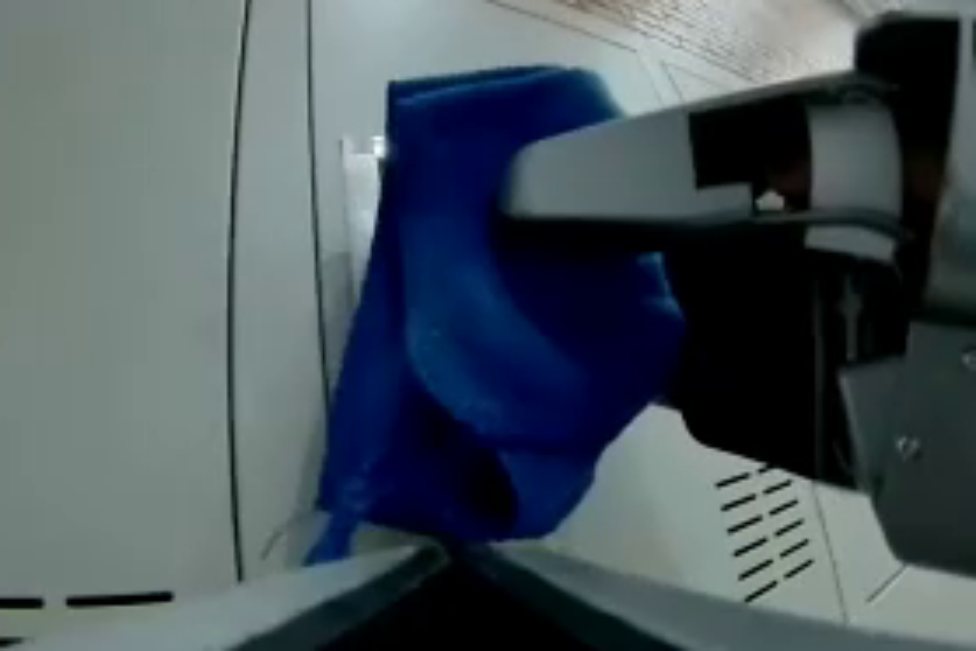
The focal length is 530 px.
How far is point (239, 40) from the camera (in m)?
0.222
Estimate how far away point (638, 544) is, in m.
0.197
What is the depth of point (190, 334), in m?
0.160
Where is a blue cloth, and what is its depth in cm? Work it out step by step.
Pixel: (505, 355)
Endpoints: (361, 299), (674, 357)
Apparent span = sqrt((674 - 361)**2 + (357 - 299)**2) = 318 px
True span ~ 9.3 cm
Distance = focal length * true span / apparent span = 530 * 9.3 / 318 = 15.5 cm
